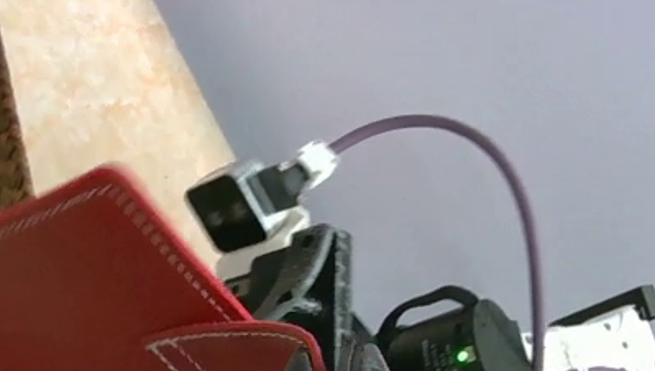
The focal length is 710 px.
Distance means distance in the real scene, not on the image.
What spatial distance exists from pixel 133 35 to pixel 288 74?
174 millimetres

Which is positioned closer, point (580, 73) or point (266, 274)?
point (266, 274)

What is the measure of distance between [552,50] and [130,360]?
0.618 m

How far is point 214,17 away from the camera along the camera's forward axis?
0.815 metres

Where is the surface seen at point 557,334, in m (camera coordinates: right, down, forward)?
(0.164, 0.106, 0.495)

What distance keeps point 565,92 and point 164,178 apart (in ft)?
1.321

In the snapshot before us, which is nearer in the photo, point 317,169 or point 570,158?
point 317,169

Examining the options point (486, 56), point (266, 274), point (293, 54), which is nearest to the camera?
point (266, 274)

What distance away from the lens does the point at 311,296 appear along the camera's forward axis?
30.0cm

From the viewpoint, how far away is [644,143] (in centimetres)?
71.3

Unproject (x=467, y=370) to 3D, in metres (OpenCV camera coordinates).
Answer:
(0.067, 0.088, 0.331)

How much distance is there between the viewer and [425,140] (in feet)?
2.549

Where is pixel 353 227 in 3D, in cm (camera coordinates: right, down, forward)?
(3.1, 5.1, 83.8)

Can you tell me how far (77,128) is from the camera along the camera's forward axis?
58.9 cm

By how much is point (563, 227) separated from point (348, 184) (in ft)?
0.798

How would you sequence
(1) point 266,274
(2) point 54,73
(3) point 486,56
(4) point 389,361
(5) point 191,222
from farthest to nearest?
(3) point 486,56 > (5) point 191,222 > (2) point 54,73 > (4) point 389,361 > (1) point 266,274

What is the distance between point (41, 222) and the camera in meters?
0.166

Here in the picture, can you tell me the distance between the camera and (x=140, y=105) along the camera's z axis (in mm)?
677

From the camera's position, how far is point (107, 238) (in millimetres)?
167

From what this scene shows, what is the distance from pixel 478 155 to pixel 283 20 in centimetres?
25.5

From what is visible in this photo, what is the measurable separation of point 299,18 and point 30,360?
0.637m

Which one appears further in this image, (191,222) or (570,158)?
(570,158)

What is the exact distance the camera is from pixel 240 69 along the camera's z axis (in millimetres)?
824
